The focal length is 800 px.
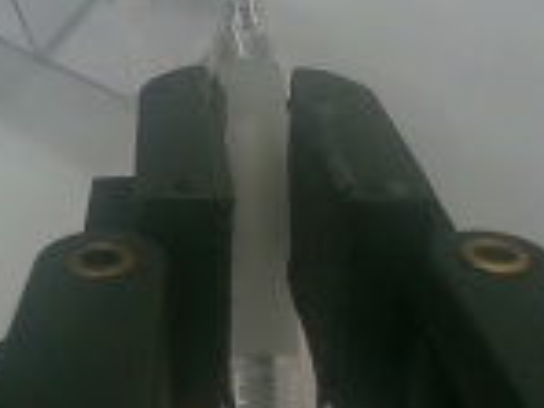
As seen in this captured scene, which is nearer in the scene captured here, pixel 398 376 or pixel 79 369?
pixel 79 369

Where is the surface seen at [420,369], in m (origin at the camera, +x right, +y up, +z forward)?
(0.014, -0.016, 0.081)

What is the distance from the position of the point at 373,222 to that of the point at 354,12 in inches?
6.21

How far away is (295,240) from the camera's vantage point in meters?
0.096

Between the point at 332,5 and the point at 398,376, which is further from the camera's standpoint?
the point at 332,5

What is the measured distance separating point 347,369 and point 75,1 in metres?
0.128

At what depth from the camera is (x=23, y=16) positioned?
201 millimetres

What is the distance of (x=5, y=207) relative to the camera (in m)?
0.197

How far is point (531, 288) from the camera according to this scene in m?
0.072

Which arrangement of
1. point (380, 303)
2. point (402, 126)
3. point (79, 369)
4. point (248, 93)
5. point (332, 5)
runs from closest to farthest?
point (79, 369)
point (380, 303)
point (248, 93)
point (402, 126)
point (332, 5)

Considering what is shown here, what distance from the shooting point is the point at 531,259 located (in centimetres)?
7.6

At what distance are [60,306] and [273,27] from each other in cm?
16.9

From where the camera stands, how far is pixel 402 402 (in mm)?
85

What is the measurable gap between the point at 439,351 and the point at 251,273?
0.097 ft

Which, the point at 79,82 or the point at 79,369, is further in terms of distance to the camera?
the point at 79,82

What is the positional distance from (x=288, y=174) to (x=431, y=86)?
123 millimetres

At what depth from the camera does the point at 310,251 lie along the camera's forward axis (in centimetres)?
9.1

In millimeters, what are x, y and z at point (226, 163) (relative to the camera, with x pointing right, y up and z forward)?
(-5, 4, 84)

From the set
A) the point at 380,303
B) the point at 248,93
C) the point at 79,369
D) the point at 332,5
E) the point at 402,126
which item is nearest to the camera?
the point at 79,369

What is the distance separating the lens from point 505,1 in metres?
0.226

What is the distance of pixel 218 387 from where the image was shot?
0.272ft

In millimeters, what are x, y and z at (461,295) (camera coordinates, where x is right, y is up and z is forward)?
(16, -8, 71)

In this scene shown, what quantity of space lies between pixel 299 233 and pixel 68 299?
35mm
